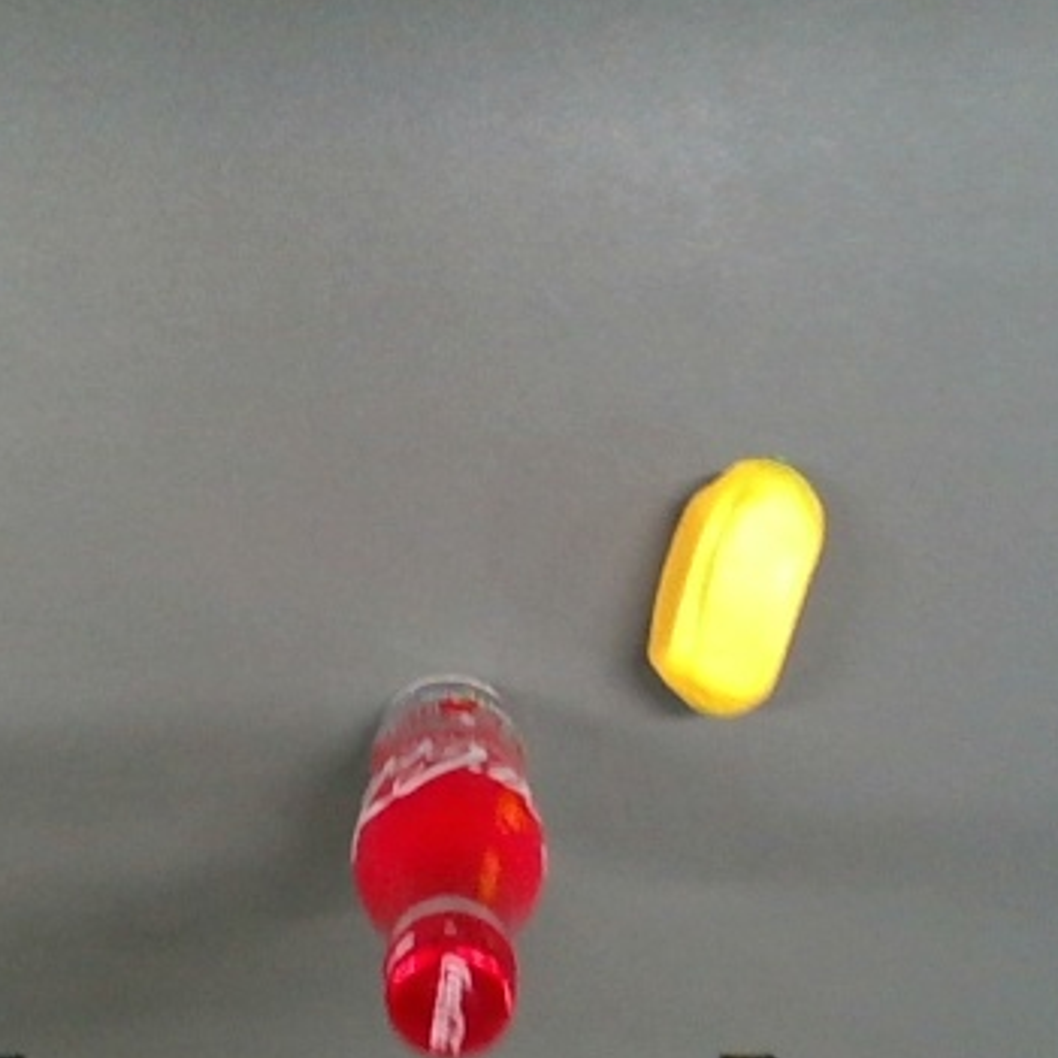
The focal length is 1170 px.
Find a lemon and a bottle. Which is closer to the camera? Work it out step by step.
Lemon: at (742, 584), depth ≈ 36.5 cm
Bottle: at (445, 878), depth ≈ 26.8 cm
Depths: 26.8 < 36.5
Answer: bottle
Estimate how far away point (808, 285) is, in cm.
38.1
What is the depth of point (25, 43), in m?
0.361
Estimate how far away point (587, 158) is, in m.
0.371
